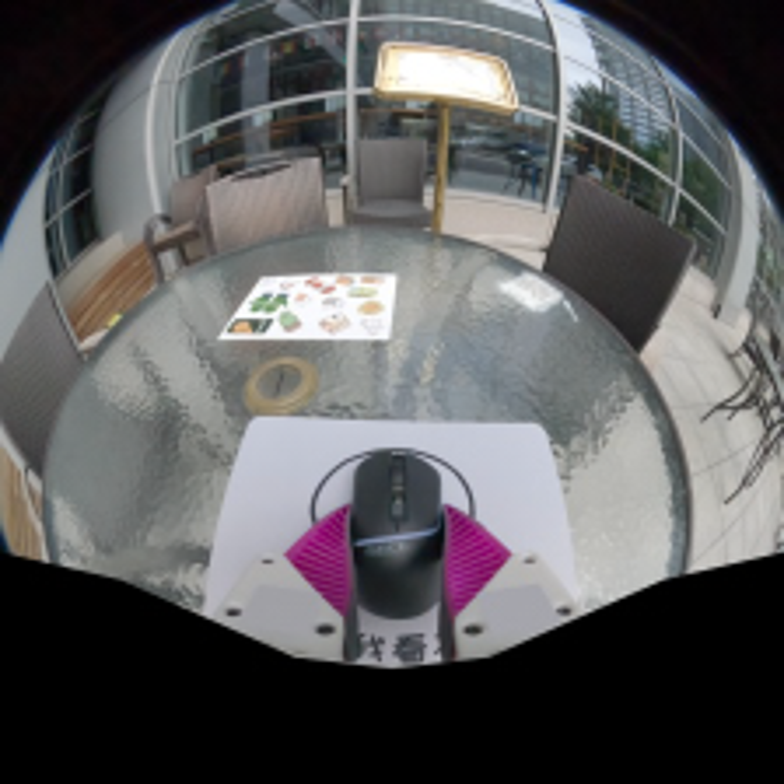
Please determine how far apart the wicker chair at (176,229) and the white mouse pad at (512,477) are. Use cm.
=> 284.5
